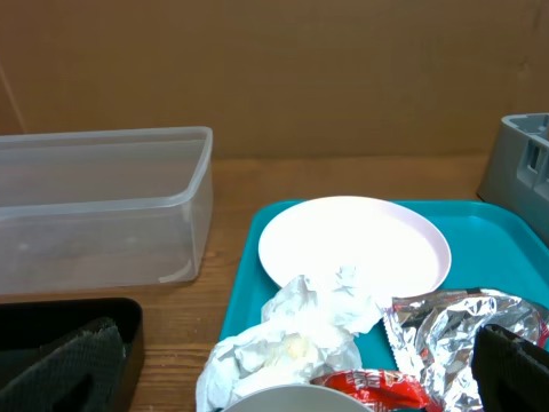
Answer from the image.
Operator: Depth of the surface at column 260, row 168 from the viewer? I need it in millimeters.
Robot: 593 mm
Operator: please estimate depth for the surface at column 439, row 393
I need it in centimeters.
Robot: 23.5 cm
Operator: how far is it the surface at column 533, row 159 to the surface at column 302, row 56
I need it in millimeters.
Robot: 340 mm
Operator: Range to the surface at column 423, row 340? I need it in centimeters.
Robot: 25.9 cm
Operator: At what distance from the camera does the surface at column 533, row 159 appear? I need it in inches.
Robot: 15.3 in
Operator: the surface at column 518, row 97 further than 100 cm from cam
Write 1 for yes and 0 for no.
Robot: 0
